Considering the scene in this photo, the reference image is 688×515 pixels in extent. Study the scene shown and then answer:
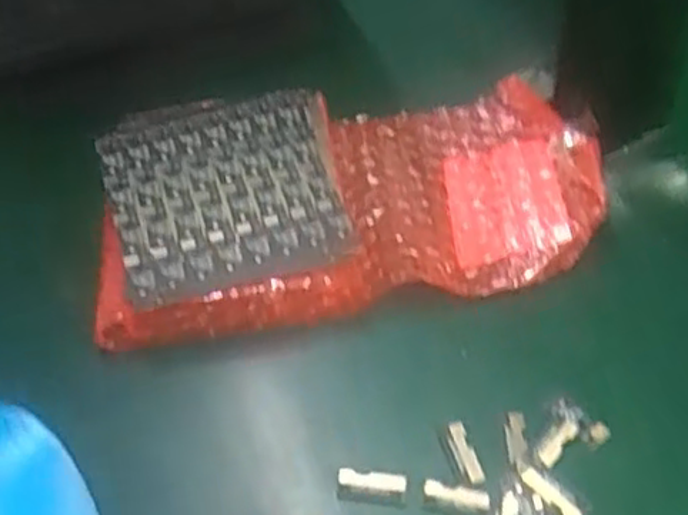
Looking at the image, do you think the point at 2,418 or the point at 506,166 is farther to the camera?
the point at 506,166

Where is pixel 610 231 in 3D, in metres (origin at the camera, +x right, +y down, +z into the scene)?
(0.115, -0.011, 0.383)

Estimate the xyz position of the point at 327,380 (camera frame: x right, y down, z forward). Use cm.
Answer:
(-0.6, 4.9, 35.6)

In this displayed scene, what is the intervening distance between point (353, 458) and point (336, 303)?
6.9 centimetres

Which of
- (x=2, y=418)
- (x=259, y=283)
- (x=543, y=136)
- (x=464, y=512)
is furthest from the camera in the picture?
(x=543, y=136)

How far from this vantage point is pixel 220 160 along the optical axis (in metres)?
0.406

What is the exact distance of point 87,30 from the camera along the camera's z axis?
0.432 meters

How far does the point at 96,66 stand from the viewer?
446 millimetres

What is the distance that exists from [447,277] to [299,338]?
0.068 metres

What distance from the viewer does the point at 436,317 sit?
370 mm

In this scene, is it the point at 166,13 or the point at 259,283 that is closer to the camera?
the point at 259,283

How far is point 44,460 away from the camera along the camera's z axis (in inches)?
10.92

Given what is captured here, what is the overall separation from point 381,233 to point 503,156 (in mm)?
78

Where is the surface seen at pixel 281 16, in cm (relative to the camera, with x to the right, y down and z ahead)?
(-3.2, -12.5, 46.5)

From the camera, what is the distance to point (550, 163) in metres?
0.406

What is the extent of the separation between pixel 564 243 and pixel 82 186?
0.255m

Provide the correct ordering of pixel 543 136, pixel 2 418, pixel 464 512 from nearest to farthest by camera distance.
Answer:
pixel 2 418 → pixel 464 512 → pixel 543 136

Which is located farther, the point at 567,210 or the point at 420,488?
the point at 567,210

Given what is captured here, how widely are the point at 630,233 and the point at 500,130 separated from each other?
86 mm

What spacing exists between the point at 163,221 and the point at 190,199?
0.017m

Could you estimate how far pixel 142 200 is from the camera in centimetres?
39.4

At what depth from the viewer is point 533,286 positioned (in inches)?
14.70

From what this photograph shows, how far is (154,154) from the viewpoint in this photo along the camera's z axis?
411mm
